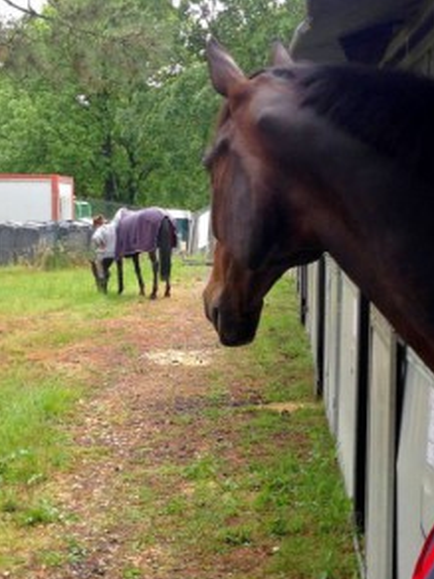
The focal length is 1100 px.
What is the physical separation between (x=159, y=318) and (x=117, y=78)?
532 centimetres

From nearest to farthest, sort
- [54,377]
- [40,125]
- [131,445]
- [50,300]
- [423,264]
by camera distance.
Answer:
[423,264] → [131,445] → [54,377] → [50,300] → [40,125]

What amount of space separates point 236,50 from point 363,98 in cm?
2423

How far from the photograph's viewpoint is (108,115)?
4833 cm

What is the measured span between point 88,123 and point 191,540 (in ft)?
144

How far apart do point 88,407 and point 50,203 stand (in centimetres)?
2184

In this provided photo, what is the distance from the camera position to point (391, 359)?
3.72m

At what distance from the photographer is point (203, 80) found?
26639 mm

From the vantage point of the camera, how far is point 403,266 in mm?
2477

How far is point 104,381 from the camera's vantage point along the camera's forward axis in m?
11.0

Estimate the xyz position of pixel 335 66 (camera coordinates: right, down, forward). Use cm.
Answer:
(29, -54, 273)

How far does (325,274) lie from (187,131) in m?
18.8

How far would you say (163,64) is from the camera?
480 inches

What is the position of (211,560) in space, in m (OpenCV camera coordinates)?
(-0.03, 1.39, 5.52)

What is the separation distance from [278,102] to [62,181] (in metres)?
29.8

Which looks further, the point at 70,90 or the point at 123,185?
the point at 123,185

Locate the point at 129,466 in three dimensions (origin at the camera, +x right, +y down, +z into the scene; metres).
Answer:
(-0.61, 1.24, 7.58)

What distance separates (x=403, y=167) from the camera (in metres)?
2.48

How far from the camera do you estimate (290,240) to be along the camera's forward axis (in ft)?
9.66

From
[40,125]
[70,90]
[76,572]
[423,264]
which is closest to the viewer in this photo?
[423,264]

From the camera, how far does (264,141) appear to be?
281 cm

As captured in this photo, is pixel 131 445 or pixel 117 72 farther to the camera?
pixel 117 72

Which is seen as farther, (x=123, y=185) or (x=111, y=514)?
(x=123, y=185)
